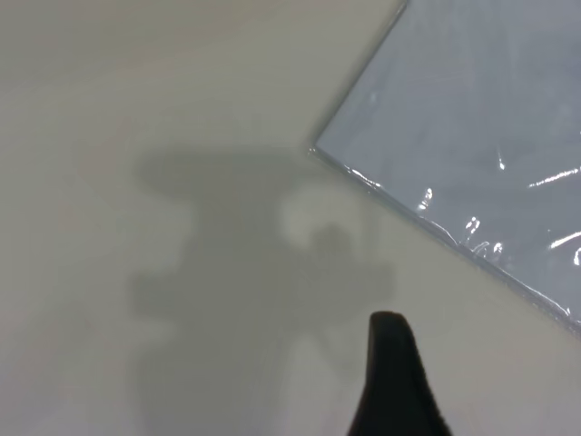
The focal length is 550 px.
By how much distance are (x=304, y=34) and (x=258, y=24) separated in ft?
0.096

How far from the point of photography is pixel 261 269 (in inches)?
13.79

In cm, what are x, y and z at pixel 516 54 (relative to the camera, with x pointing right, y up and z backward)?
(14.2, 11.0, -36.2)

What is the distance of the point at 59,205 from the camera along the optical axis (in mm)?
337

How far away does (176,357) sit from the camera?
1.137 feet

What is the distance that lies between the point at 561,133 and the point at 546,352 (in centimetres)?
14.4

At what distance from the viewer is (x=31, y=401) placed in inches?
13.32

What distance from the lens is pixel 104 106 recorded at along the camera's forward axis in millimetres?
338

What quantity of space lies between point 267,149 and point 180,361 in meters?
0.143

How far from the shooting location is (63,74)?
33.5 centimetres

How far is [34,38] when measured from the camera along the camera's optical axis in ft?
1.092

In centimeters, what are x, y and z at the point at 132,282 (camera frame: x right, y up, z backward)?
(-10.1, -3.6, -34.2)

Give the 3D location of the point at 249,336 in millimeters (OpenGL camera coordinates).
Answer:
(-30, -71, -351)

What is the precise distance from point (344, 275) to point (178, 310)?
0.106m

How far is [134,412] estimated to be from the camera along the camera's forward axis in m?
0.345

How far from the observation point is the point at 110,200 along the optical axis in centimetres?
34.0

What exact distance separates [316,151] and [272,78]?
0.053 meters

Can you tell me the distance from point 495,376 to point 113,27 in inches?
12.84
